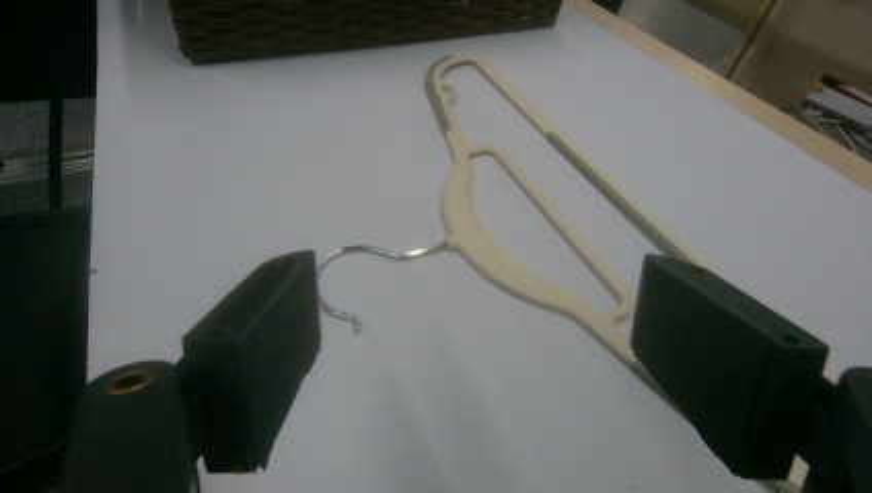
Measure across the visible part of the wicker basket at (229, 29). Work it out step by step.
Actual span ≈ 29.8 cm
Opposite edges: (177, 31), (500, 31)
Span in the image = 500 - 177 = 323 px
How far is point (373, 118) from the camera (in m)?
0.338
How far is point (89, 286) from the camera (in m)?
0.216
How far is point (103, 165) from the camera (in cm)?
27.5
